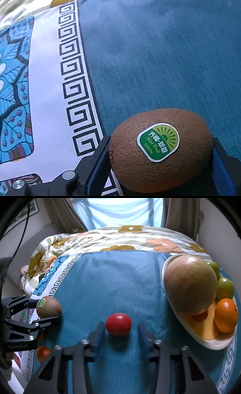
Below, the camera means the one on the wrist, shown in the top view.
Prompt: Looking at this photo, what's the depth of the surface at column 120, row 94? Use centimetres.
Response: approx. 15.0 centimetres

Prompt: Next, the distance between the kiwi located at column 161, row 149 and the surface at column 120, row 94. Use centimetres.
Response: approx. 7.3 centimetres

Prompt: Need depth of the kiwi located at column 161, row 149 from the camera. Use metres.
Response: approx. 0.085 metres

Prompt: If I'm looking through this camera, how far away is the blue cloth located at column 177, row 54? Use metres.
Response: approx. 0.158 metres

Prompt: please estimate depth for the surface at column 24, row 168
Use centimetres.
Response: approx. 13.5 centimetres

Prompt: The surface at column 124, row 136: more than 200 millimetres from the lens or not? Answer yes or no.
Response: no

